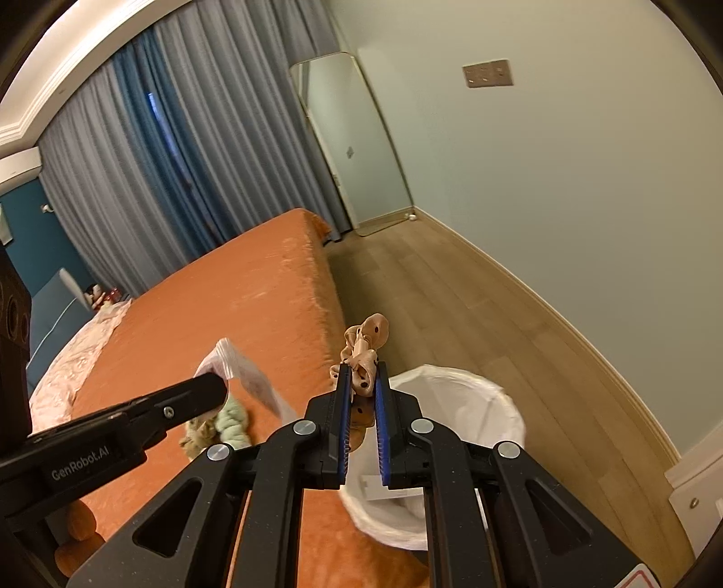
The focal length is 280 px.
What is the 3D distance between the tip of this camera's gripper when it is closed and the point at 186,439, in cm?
45.3

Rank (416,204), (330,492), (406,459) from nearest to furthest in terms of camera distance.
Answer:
1. (406,459)
2. (330,492)
3. (416,204)

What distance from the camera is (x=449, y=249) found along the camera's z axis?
1548 millimetres

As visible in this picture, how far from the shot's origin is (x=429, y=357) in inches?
41.08

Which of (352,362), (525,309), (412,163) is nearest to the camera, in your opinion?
(352,362)

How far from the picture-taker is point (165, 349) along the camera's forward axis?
2.578 feet

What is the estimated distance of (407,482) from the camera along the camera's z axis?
0.066m

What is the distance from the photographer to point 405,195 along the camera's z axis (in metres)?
2.029

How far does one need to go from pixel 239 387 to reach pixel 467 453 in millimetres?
566

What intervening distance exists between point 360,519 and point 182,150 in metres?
2.159

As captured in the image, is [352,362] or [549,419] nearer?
[352,362]

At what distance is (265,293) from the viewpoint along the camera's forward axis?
2.656ft

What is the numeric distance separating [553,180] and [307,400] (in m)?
0.885

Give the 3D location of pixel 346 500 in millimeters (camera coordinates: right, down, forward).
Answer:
(-20, 234, 274)

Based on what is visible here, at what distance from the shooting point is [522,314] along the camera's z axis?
102.8 centimetres

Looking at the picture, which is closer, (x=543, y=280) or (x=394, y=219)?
(x=543, y=280)

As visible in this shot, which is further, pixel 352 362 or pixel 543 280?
pixel 543 280

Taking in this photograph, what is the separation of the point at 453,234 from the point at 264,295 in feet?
3.859

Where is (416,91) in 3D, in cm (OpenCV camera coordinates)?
(27.1, -107.7, 110.1)

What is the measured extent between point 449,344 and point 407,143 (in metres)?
1.288

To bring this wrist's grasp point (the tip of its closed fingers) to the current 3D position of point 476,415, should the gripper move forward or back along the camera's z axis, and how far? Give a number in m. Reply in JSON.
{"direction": "forward", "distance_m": 0.259}

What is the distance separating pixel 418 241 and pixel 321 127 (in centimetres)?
105.0

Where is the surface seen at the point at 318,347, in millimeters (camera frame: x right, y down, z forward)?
(-94, 90, 579)

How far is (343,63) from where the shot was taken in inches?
56.91

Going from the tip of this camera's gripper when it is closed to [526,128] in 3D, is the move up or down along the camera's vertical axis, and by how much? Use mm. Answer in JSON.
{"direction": "up", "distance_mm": 579}

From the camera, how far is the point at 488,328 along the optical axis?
104.6 cm

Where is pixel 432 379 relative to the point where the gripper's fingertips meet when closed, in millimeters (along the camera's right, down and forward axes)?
(101, 75, 267)
